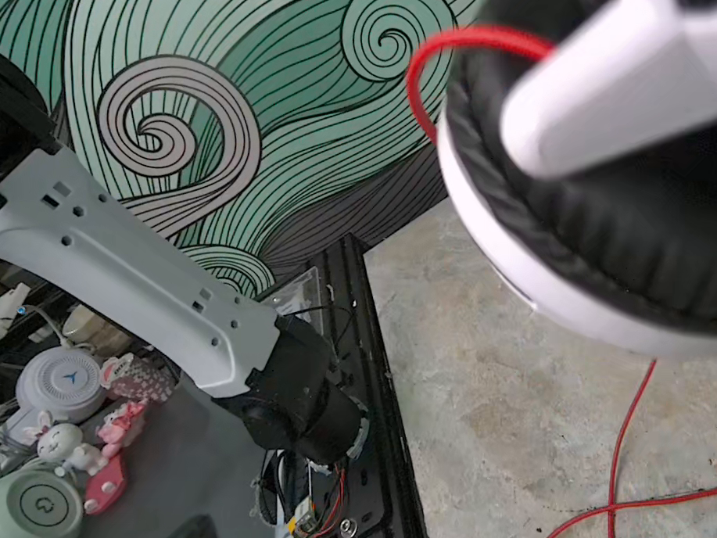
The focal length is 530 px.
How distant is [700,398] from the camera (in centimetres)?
35.5

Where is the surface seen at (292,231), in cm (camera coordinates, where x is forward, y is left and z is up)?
(78.6, 8.3, 5.1)

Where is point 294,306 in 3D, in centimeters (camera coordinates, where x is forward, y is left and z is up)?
(75.6, 7.7, -4.7)

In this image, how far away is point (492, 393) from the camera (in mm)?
477

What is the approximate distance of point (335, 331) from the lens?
26.38 inches

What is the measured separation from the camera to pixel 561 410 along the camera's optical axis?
1.394 ft

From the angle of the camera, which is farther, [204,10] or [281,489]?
[204,10]

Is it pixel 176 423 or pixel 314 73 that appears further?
pixel 176 423

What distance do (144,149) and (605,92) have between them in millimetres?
697

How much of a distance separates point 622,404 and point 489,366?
0.136 metres

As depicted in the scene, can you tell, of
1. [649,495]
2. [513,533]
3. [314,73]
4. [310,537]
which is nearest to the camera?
[649,495]

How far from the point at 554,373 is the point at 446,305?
16.1 centimetres

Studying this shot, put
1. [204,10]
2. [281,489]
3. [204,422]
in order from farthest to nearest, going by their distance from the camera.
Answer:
1. [204,422]
2. [204,10]
3. [281,489]

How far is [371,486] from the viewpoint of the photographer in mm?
487

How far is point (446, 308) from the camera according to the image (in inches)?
22.82

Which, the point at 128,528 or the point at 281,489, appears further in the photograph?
the point at 128,528

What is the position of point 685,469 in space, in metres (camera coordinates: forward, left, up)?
(0.337, -0.229, -0.134)

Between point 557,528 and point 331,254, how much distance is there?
0.497m

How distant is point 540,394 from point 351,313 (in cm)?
28.2

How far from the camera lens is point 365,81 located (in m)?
0.675

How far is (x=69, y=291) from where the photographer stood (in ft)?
1.208

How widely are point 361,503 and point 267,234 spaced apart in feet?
1.319

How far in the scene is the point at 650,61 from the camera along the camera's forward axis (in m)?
0.066
